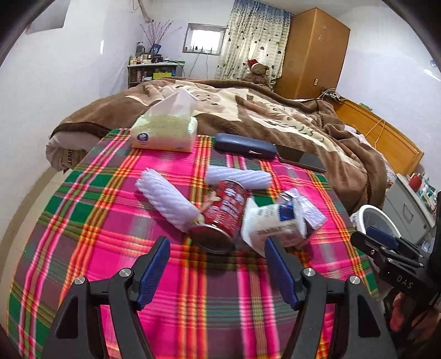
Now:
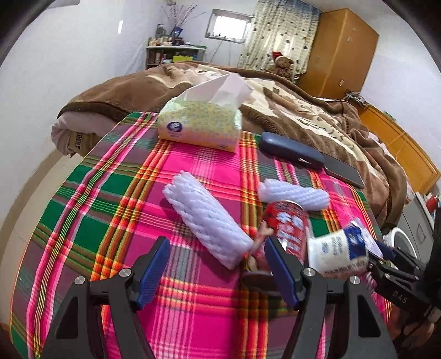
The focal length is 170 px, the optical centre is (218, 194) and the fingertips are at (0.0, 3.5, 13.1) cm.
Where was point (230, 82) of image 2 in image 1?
[181, 97]
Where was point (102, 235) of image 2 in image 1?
[89, 212]
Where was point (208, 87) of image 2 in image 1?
[166, 103]
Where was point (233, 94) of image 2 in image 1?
[185, 106]
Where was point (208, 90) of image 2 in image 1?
[167, 105]
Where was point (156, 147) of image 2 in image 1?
[130, 154]
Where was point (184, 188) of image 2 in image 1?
[148, 179]
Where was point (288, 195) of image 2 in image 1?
[227, 176]
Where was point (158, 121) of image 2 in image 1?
[130, 134]
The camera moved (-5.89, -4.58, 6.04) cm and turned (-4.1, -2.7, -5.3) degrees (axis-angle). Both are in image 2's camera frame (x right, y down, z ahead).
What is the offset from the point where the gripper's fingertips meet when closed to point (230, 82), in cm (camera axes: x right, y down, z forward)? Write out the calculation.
Match in image 1: (181, 97)
Lens distortion: too large to triangulate
Estimated depth: about 21.5 cm
Right of the camera: about 1.7 cm
Down from the camera: about -16.6 cm
From the fingertips = (right, down, depth) - fingertips = (1.7, -16.6, 21.5) - (0.0, 3.5, 13.1) = (1.7, -20.1, 8.4) cm
Is that point where the fingertips would close? no
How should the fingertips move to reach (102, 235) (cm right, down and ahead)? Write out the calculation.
Match in image 1: (89, 212)
Lens distortion: too large to triangulate
Estimated depth: about 14.0 cm
Right of the camera: about -11.9 cm
Down from the camera: about 4.2 cm
From the fingertips = (right, down, depth) - fingertips = (-11.9, 4.2, 14.0) - (0.0, 3.5, 13.1) = (-11.9, 0.7, 0.9) cm
Is that point where the fingertips would close? no
